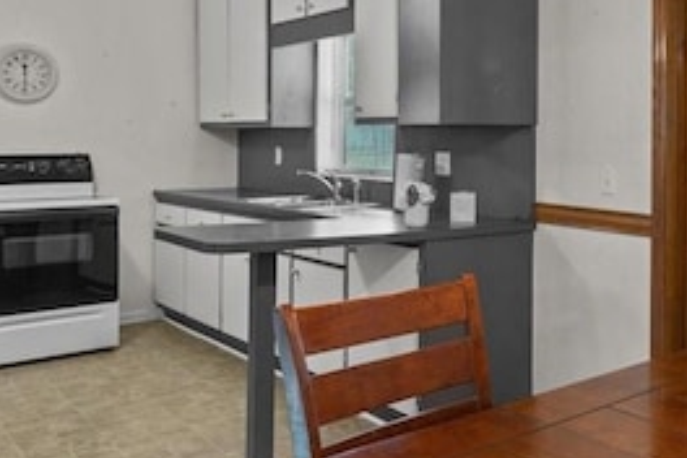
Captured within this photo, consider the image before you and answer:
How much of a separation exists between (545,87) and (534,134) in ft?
0.69

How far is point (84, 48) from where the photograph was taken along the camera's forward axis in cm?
572

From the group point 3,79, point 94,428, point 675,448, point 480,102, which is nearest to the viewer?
point 675,448

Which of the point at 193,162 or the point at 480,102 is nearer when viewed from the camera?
the point at 480,102

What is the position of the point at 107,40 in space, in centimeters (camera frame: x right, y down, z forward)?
(-146, -123, 578)

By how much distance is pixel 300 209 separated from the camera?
4517mm

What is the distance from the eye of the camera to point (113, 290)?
17.4 ft

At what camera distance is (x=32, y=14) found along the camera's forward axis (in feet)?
18.2

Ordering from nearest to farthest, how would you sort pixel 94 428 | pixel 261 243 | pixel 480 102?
pixel 261 243, pixel 480 102, pixel 94 428

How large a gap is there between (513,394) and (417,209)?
891 mm

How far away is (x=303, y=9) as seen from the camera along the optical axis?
4.60 m

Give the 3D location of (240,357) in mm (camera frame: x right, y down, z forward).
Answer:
(-531, 711, 4972)

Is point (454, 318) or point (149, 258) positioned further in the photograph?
point (149, 258)

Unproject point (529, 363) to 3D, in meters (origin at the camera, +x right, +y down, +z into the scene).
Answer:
(0.81, 0.58, 3.55)

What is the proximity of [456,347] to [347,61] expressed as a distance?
358cm

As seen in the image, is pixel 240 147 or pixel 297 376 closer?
pixel 297 376

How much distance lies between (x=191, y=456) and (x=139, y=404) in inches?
31.7

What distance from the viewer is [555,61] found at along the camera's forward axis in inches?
133

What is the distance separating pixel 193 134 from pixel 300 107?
1.36 metres

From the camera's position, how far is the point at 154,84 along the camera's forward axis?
598 cm

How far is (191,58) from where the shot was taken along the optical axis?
6082mm

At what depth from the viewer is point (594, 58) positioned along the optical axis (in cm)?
320

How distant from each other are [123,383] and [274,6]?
2.20 meters
